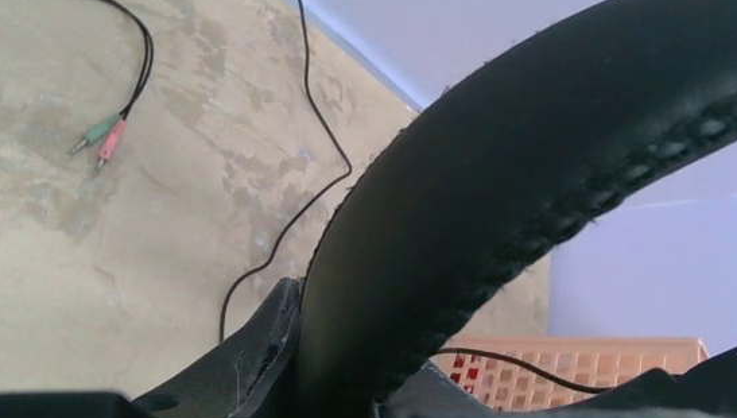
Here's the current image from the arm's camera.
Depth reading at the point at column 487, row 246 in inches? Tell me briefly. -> 2.5 in or so.
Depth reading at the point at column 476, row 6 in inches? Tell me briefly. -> 22.7 in or so.
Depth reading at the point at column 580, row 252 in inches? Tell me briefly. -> 38.3 in or so.
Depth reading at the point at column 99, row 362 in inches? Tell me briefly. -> 15.5 in or so.
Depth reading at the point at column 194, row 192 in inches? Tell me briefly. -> 18.3 in or so.
